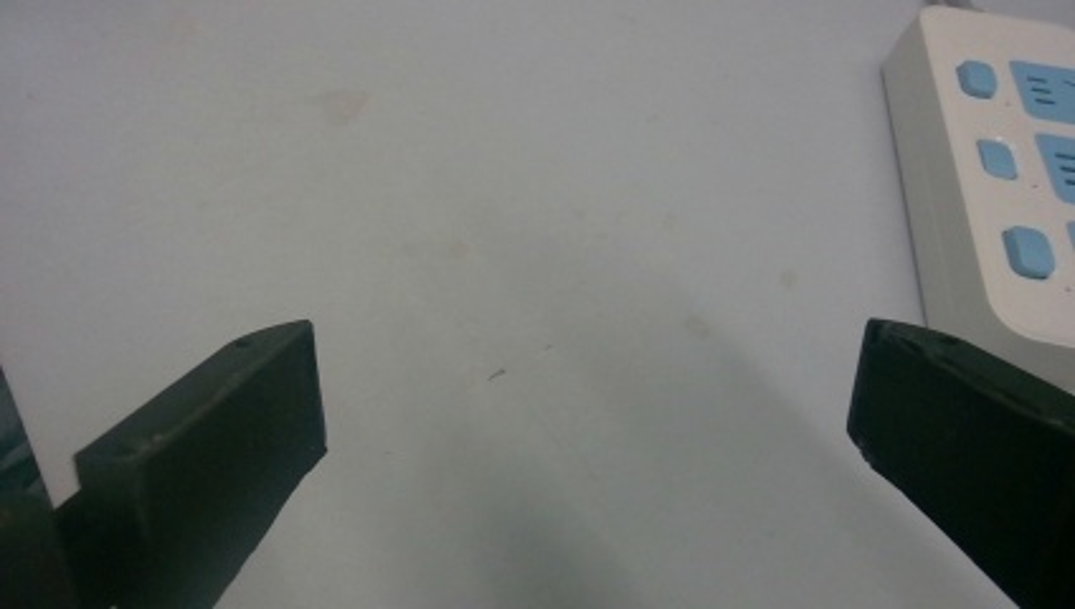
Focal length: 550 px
Q1. the blue switch near (1028, 247), width
A1. 13 millimetres.

Q2. Work out whether the white power strip near (979, 67) or the blue switch near (1028, 247) is the more distant one.
A2. The white power strip.

